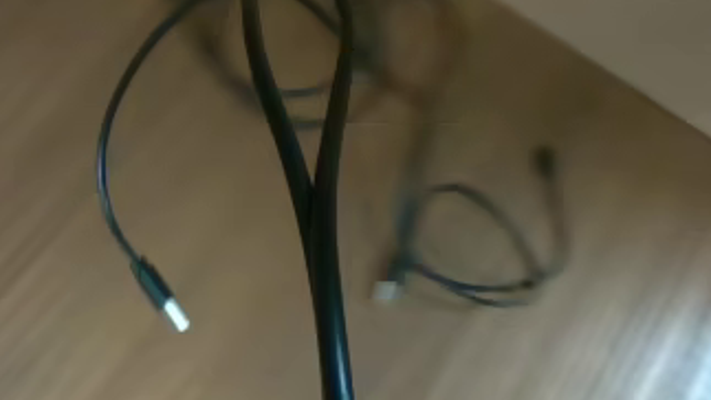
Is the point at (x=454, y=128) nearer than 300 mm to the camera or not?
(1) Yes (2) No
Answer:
2
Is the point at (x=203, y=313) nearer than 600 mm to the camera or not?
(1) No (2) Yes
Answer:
2
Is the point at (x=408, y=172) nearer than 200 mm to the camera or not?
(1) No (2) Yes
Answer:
1
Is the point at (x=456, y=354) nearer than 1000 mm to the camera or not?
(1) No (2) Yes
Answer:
2
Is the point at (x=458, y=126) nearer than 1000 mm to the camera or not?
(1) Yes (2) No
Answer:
1
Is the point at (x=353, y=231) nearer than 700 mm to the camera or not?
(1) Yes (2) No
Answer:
1
